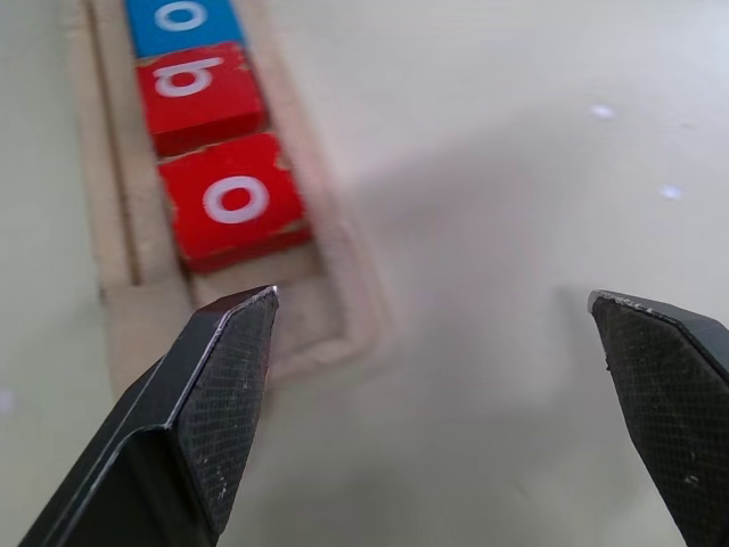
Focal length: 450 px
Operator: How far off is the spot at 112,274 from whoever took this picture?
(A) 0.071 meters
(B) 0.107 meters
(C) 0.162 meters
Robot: (B) 0.107 meters
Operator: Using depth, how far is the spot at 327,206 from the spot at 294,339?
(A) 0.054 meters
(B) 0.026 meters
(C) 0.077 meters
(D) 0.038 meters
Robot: (D) 0.038 meters
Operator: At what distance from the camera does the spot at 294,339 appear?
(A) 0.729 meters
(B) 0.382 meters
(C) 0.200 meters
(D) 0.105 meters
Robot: (D) 0.105 meters
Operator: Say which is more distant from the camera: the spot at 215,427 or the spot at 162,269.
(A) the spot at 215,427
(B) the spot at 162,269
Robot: (B) the spot at 162,269
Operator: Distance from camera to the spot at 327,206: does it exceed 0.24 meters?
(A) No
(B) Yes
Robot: (A) No
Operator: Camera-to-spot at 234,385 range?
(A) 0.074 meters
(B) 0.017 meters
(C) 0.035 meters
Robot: (A) 0.074 meters
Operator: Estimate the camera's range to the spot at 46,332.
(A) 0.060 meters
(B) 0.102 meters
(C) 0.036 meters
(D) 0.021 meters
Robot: (B) 0.102 meters
